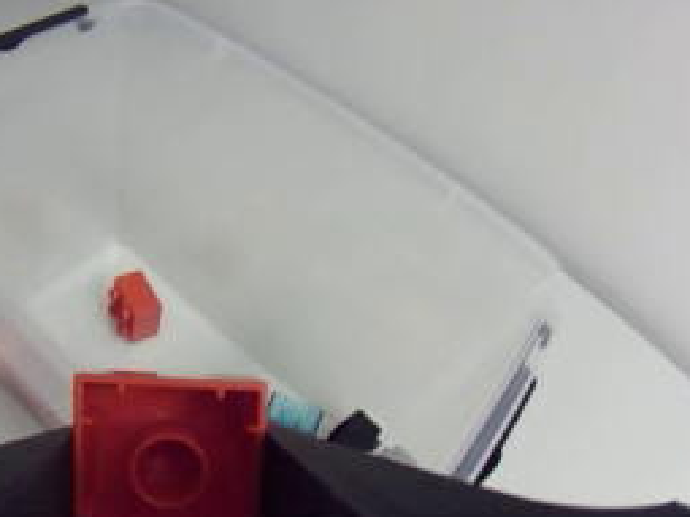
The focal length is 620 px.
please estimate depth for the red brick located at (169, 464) 9.7cm
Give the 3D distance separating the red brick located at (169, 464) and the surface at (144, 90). 28.5cm
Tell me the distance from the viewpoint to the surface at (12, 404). 31.4cm
